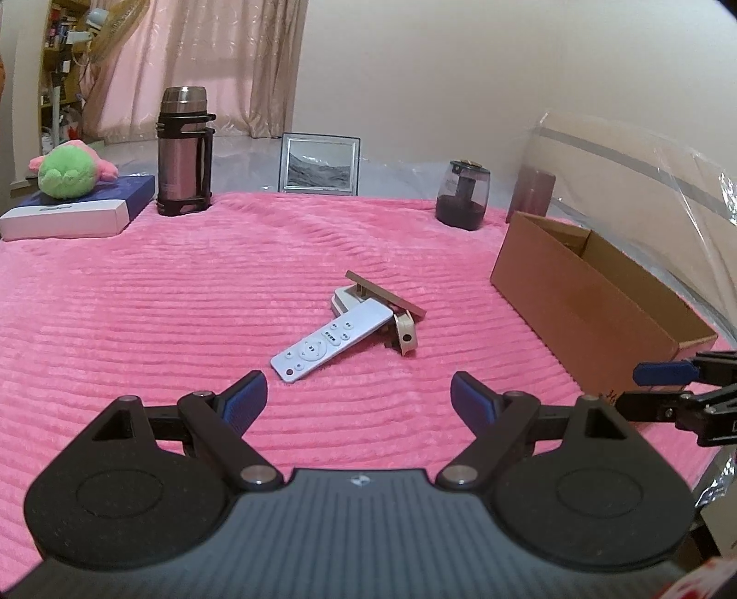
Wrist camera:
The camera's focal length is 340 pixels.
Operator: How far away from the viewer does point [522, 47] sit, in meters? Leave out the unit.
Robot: 1.259
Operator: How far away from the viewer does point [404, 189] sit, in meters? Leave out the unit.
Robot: 1.058
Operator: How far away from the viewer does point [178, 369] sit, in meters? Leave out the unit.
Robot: 0.311
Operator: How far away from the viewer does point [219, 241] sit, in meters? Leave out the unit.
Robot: 0.569
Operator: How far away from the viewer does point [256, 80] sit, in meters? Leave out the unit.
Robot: 1.673
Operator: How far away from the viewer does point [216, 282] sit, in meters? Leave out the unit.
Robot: 0.457
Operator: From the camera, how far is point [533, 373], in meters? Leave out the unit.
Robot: 0.372
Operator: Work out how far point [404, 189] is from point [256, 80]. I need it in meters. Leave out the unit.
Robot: 1.325
